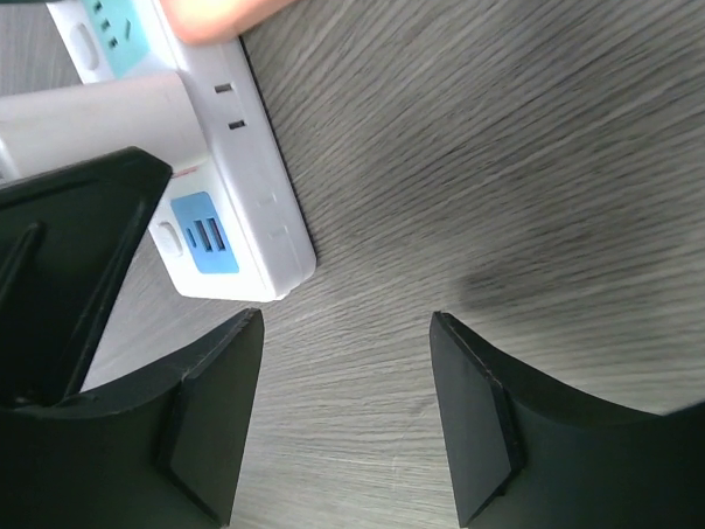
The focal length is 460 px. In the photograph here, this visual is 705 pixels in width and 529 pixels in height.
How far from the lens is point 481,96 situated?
0.120 meters

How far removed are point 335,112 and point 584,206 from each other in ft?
0.273

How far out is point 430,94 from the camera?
12.9 centimetres

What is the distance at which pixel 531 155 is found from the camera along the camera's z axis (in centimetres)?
11.8

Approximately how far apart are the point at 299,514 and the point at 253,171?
27.8 cm

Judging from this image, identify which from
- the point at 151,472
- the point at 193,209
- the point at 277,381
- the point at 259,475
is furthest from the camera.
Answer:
the point at 259,475

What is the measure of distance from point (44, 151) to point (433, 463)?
0.187m

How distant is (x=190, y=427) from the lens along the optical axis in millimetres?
84

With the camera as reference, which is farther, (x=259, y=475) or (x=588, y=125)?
(x=259, y=475)

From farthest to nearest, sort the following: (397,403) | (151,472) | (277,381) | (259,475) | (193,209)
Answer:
(259,475), (277,381), (397,403), (193,209), (151,472)

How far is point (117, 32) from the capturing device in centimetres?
16.0

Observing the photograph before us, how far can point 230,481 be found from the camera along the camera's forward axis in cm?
11.2

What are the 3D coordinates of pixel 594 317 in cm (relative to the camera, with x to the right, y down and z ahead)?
(6.7, 1.5, 12.6)

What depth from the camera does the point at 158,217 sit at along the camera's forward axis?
20.2 cm

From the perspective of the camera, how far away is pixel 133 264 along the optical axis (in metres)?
0.332

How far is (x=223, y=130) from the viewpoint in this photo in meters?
0.159

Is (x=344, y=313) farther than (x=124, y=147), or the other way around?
(x=344, y=313)

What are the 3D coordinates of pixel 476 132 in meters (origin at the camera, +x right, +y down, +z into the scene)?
(0.034, -0.036, 0.125)

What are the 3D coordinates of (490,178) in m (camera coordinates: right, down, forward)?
(0.039, -0.024, 0.128)

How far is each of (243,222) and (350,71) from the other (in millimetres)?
64

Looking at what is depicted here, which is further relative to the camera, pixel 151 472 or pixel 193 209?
pixel 193 209

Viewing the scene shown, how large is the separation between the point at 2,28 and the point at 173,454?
355mm

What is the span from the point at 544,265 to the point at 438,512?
0.149 m
